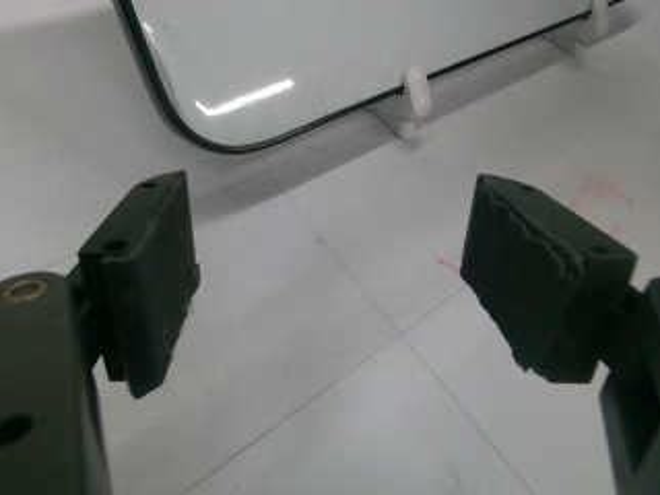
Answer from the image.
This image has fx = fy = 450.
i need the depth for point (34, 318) 65 mm
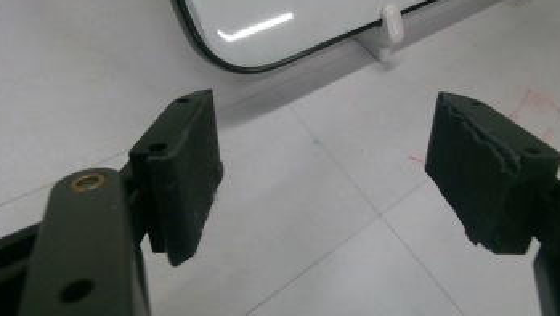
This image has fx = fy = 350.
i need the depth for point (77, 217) 67 mm
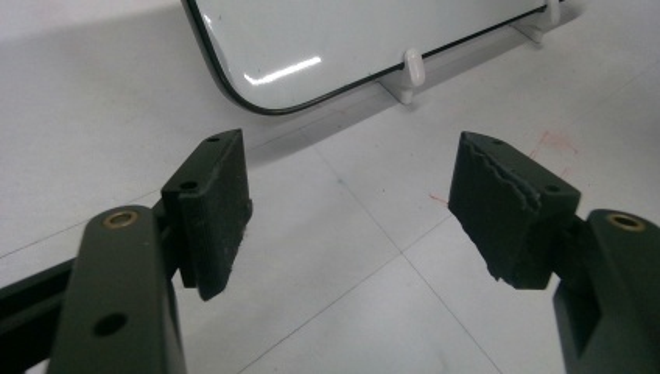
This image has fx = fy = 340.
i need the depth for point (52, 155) 164 mm
